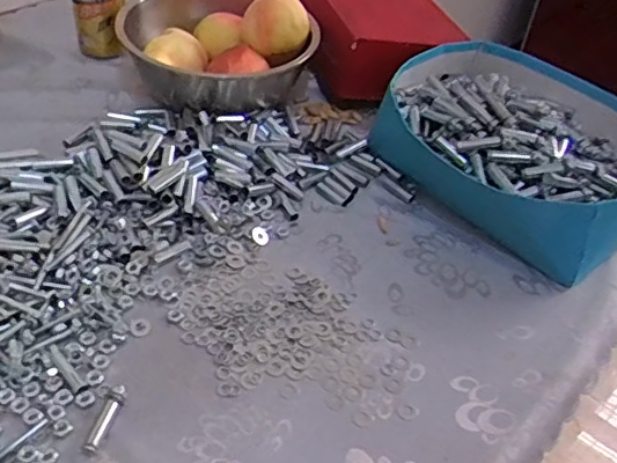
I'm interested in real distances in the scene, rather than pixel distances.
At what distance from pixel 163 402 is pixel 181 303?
0.323 ft

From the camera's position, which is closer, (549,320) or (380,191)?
(549,320)

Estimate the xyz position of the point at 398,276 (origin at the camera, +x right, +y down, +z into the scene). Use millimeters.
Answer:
(87, 43, 635)

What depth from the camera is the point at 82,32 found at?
33.60 inches

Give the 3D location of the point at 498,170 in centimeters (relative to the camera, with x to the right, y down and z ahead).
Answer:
(18.4, -5.9, 63.5)

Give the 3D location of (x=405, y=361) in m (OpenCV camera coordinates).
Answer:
(0.083, 0.112, 0.561)

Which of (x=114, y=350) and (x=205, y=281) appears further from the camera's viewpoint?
(x=205, y=281)

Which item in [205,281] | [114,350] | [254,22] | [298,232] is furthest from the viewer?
[254,22]

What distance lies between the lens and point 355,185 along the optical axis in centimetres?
72.3

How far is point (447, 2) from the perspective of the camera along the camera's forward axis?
235.6 cm

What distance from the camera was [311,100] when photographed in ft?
2.767

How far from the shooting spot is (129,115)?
2.497 feet

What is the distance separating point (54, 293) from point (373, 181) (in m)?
0.357

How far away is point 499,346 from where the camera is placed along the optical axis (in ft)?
1.925

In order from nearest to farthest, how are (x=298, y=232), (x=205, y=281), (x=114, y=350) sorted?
1. (x=114, y=350)
2. (x=205, y=281)
3. (x=298, y=232)

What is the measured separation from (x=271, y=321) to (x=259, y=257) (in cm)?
8.2

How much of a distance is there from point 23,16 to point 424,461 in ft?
2.688

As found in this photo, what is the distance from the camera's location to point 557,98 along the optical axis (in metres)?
0.797

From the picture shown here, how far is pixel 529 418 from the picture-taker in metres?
0.532

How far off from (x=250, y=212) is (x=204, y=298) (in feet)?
0.377

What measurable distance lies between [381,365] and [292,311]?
0.301ft

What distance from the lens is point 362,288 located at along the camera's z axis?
0.617 m

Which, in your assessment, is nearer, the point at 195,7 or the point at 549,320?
the point at 549,320
